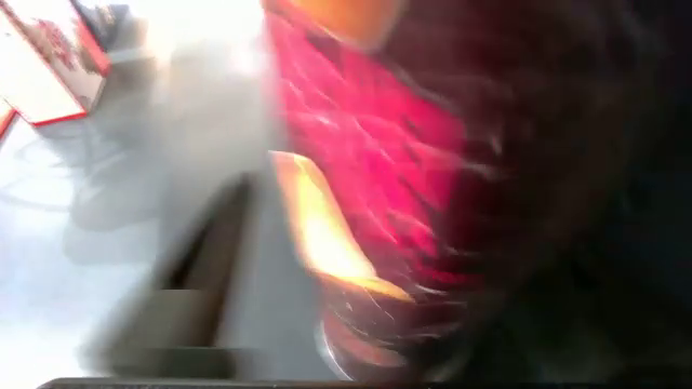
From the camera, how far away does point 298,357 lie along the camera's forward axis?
0.172 meters

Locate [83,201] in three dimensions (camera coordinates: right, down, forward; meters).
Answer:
(-0.193, 0.007, 0.257)

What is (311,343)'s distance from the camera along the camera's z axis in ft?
0.574

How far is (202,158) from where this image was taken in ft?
0.876

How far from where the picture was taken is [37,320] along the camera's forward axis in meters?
0.196

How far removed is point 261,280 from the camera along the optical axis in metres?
0.202

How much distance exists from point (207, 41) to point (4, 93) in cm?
18.4

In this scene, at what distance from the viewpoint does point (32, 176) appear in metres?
0.277

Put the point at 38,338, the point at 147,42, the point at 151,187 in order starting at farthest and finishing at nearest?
the point at 147,42, the point at 151,187, the point at 38,338

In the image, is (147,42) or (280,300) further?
(147,42)

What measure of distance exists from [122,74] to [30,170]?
0.131 meters

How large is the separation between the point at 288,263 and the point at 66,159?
0.221m

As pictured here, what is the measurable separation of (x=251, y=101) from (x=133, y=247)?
15.0cm

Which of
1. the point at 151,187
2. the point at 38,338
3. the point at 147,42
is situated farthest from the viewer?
the point at 147,42

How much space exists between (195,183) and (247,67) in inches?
5.70

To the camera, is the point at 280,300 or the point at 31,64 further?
the point at 31,64

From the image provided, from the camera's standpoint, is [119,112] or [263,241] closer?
[263,241]

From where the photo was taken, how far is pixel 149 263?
0.715 ft

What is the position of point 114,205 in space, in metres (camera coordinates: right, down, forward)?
(-0.167, 0.010, 0.251)

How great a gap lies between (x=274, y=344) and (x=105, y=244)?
5.52 inches

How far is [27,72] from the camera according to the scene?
26.5 cm

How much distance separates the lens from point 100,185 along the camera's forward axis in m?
0.265

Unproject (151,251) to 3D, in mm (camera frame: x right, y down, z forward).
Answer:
(-123, 38, 223)
